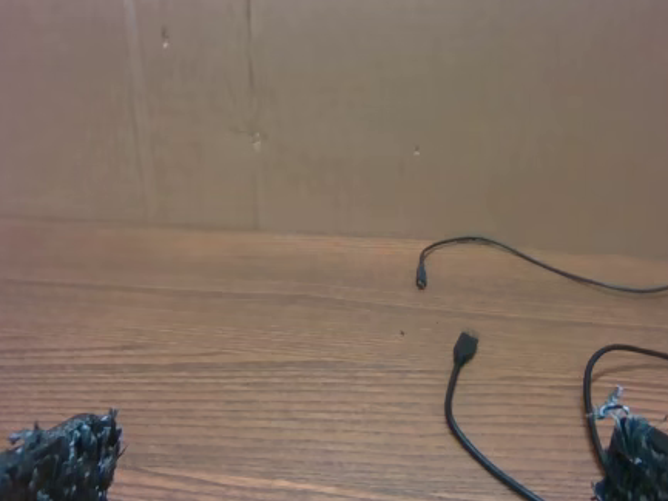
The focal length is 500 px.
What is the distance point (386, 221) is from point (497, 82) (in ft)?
0.682

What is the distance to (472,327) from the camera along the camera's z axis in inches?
17.78

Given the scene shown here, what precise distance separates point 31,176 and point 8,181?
35mm

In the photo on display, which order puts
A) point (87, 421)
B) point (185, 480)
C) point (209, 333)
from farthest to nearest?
point (209, 333) > point (185, 480) > point (87, 421)

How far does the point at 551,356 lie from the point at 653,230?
0.304 meters

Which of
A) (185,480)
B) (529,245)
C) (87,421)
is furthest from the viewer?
(529,245)

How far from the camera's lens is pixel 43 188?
0.675 metres

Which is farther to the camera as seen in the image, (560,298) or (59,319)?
(560,298)

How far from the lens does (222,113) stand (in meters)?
0.604

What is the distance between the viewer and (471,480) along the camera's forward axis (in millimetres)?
299

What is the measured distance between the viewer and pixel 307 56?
1.854ft

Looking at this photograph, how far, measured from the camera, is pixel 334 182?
621 mm

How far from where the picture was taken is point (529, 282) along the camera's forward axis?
530 millimetres

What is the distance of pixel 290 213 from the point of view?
646 millimetres

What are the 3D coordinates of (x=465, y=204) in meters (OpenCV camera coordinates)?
(0.163, -0.057, 0.611)

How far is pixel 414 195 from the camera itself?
2.018ft

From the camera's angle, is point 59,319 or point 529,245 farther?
point 529,245

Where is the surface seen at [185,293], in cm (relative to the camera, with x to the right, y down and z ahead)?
(-14.6, 4.3, 50.8)

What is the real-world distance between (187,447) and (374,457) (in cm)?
12.1

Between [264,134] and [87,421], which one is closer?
[87,421]

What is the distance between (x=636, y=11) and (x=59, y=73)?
25.55 inches

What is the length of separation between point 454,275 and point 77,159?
1.604 feet

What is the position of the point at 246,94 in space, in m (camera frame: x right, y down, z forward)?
(-0.101, -0.181, 0.592)
